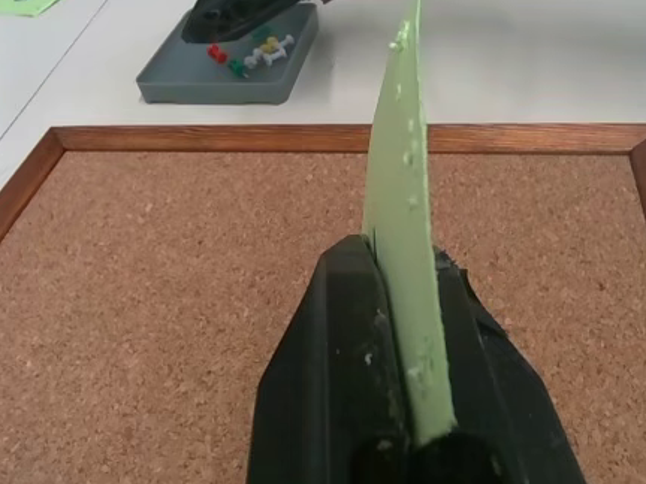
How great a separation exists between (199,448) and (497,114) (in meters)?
0.19

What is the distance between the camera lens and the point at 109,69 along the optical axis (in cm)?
36.9

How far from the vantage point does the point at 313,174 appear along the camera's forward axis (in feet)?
0.82

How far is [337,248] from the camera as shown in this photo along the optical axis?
8.8 cm

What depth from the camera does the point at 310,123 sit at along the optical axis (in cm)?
29.2

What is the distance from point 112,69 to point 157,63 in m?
0.04

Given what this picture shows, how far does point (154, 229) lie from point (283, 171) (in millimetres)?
59

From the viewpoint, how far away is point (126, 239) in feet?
0.80

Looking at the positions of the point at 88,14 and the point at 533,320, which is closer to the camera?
the point at 533,320

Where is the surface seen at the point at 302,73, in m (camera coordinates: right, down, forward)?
(-0.011, -0.094, 0.324)

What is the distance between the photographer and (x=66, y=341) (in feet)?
0.70

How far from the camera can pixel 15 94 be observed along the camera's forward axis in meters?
0.37

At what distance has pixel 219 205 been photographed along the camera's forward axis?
247mm

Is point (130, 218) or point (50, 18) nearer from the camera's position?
point (130, 218)

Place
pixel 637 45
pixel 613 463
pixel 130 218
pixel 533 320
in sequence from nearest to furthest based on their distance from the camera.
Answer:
1. pixel 613 463
2. pixel 533 320
3. pixel 130 218
4. pixel 637 45

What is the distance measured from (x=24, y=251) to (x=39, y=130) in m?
0.12

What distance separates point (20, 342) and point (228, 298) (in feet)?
0.26

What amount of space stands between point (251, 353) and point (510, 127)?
5.62 inches

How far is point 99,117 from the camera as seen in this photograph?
1.090 feet

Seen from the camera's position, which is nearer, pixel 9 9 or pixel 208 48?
pixel 208 48

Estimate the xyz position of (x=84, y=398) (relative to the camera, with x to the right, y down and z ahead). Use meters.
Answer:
(-0.078, 0.051, 0.196)

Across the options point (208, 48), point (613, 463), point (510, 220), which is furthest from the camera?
point (208, 48)

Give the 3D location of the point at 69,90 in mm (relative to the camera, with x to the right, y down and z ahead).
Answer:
(-157, -94, 360)
